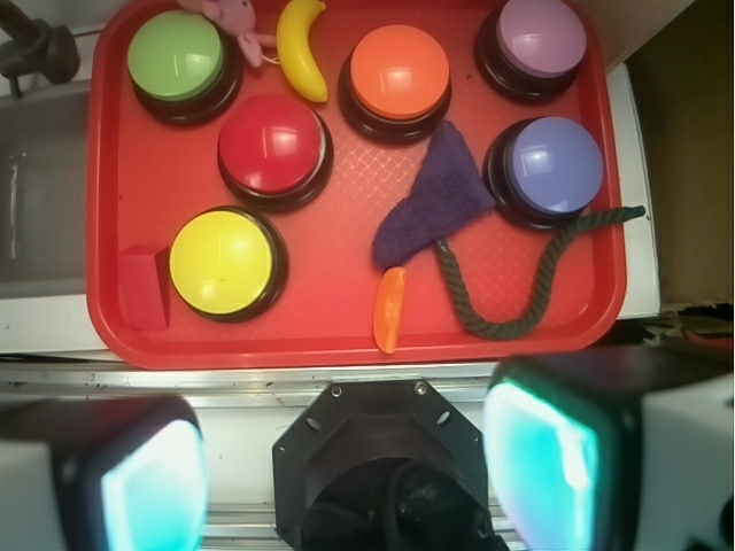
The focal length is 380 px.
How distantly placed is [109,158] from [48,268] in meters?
0.101

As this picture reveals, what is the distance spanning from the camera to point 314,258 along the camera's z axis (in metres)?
0.289

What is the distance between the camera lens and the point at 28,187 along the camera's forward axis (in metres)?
0.290

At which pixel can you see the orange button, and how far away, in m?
(401, 70), 0.258 m

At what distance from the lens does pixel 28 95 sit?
0.292 m

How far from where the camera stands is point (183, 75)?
257mm

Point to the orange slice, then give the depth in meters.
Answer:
[388,310], 0.270 meters

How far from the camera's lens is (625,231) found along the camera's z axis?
0.301 meters

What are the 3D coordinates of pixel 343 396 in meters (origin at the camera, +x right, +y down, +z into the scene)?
(-0.004, 0.081, 0.266)

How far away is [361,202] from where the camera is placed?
0.291 meters

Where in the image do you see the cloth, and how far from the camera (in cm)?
(434,198), 27.4 cm

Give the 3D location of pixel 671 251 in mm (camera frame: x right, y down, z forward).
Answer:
(273, -25, 300)

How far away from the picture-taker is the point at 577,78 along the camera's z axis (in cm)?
29.7

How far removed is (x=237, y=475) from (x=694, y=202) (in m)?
0.432

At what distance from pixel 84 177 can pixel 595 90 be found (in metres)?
0.418

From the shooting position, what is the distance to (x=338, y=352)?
27.5 cm

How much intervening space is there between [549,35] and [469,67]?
62 mm
